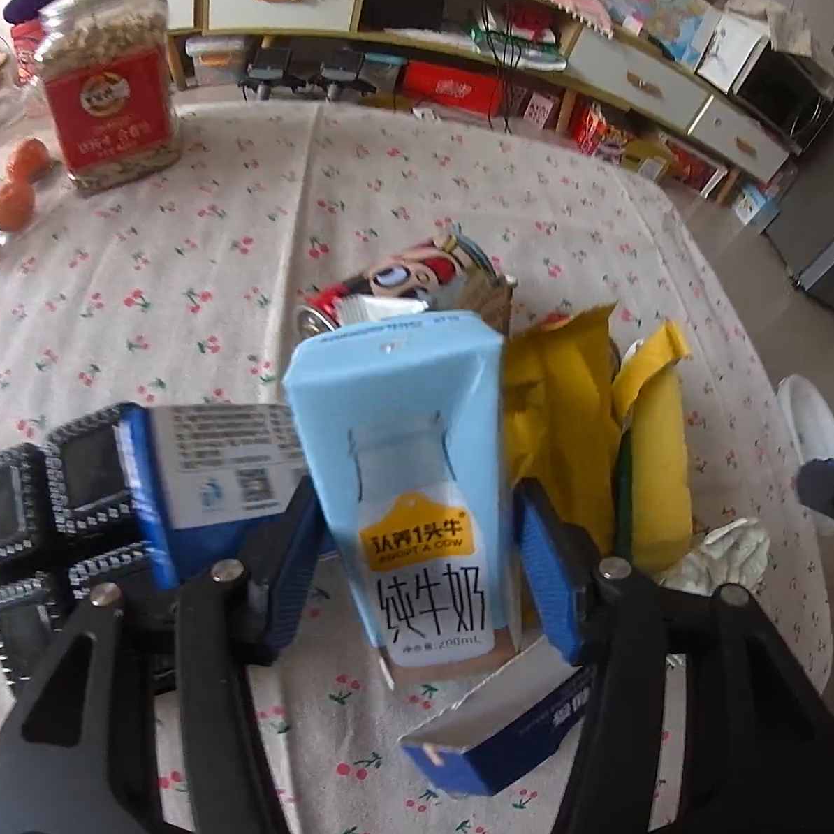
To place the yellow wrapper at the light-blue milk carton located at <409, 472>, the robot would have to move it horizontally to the left in the image.
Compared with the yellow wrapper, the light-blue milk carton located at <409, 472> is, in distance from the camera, closer.
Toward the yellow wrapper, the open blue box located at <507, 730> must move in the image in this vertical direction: up.
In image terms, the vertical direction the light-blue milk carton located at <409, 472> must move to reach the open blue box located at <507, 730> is down.
